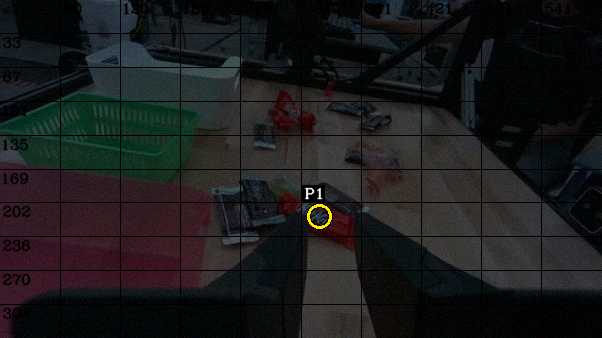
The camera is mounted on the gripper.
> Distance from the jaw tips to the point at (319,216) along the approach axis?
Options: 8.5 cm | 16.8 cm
16.8 cm
